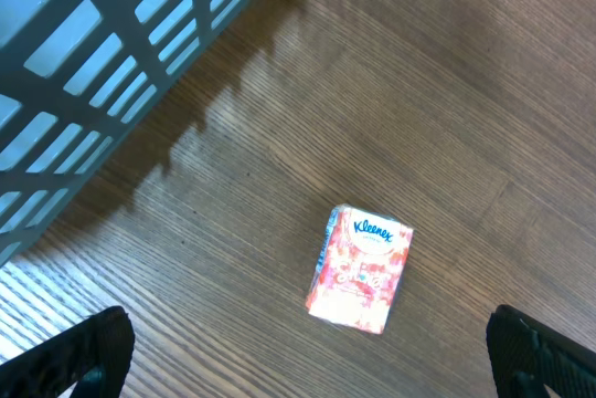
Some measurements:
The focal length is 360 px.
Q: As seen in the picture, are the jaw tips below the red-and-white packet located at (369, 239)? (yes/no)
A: yes
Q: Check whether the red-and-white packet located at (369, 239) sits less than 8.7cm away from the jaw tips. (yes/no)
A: no
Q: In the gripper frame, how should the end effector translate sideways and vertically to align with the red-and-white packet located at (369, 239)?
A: right by 3.8cm, down by 5.5cm
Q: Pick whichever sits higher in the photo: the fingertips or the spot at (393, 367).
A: the fingertips
